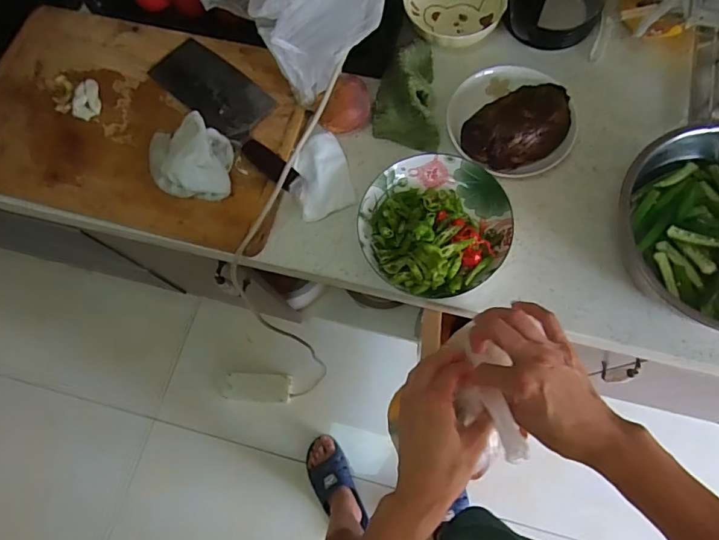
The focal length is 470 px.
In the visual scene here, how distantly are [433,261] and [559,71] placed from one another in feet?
1.255

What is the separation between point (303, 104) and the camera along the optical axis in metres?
0.672

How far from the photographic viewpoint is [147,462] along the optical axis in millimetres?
1341

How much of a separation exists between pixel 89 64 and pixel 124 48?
0.056 meters

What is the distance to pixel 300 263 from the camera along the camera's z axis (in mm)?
652

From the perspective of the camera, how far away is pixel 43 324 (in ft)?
5.176

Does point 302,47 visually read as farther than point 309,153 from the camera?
No

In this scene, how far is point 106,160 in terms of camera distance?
0.679 metres

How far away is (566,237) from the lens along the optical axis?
62.0 centimetres

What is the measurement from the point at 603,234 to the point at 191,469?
4.057 ft

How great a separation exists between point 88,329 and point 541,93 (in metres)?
1.597

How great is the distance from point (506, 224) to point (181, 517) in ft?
4.033

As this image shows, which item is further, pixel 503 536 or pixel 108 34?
pixel 108 34

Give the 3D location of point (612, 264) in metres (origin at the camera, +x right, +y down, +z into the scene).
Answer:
(0.336, -0.008, 0.606)

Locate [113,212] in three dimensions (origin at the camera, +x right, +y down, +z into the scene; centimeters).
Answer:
(-33.1, -7.7, 66.3)

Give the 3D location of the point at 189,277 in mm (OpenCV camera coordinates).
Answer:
(-459, 20, 1318)

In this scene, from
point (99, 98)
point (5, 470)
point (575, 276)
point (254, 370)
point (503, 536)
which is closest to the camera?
point (503, 536)

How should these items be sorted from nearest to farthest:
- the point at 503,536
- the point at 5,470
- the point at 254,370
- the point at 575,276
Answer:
the point at 503,536 < the point at 575,276 < the point at 254,370 < the point at 5,470

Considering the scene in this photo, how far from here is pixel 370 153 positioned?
0.679m

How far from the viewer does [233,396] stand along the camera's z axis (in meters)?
1.306

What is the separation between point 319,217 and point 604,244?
0.386 m

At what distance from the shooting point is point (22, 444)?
1.567 metres
